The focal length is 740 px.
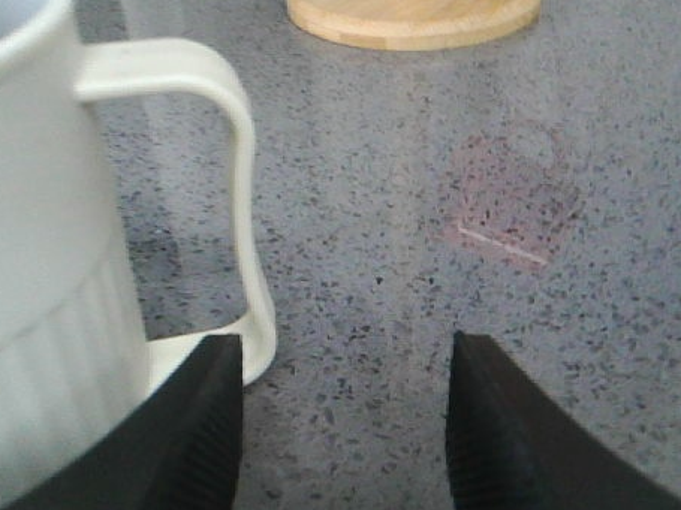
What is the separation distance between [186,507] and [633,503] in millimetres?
46

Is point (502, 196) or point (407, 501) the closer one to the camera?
point (407, 501)

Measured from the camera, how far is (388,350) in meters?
0.187

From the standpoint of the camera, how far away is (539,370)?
181mm

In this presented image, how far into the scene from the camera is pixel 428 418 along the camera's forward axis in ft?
0.560

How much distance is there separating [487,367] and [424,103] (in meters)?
0.209

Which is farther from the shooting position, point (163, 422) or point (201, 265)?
point (201, 265)

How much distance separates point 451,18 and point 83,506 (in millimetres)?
310

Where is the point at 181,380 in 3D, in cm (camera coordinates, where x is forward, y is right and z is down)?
(9.6, -2.0, 1.6)

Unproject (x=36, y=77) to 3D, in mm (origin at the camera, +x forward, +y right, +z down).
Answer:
(108, -45, -26)

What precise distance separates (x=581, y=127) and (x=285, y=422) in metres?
0.169

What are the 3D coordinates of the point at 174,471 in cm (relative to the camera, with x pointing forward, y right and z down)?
(7.7, -1.7, 2.2)

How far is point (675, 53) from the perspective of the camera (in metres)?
0.325

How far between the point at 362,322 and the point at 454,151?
0.311 ft

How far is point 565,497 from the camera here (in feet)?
0.238

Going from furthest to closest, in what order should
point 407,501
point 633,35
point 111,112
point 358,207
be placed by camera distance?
point 633,35 → point 111,112 → point 358,207 → point 407,501

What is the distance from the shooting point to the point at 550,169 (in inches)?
9.93

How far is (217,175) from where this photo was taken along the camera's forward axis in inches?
10.16

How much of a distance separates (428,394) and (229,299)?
0.205 feet

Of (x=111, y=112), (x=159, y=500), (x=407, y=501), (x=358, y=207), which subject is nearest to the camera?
(x=159, y=500)

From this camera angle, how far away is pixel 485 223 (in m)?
0.229

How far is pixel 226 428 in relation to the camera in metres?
0.103

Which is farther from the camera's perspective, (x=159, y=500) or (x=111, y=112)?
(x=111, y=112)
